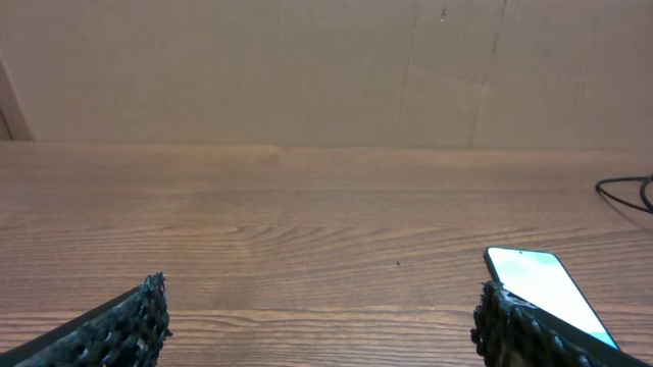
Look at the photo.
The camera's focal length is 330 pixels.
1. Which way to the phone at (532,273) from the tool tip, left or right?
Right
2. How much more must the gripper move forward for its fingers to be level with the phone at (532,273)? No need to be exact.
~19 cm
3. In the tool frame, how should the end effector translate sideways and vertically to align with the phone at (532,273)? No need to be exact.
Right: 21 cm and down: 15 cm
